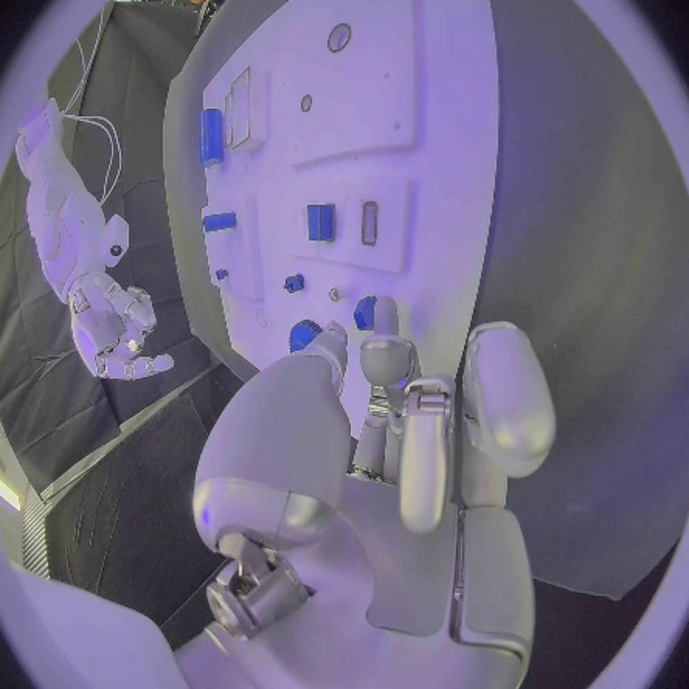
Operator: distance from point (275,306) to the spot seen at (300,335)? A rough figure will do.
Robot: They're about 5 cm apart.
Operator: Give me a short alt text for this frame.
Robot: Robot hand reaching over a board of blue parts
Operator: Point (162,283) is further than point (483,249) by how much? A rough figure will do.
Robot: It's 72 cm deeper.
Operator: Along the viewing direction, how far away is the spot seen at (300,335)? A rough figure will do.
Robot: Close to 22 cm.
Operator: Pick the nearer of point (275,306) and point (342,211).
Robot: Going with point (342,211).
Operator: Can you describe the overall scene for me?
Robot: A silvery robot hand reaches over a pale board that holds several blue pieces and has some raised panels with outlined shapes. Another robotic hand is off to the left over dark fabric. The view looks like a wide-angle lens with a purple tint.
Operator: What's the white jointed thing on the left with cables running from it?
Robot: A robot arm and hand
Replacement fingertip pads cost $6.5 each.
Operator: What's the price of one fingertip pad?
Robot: $6.5
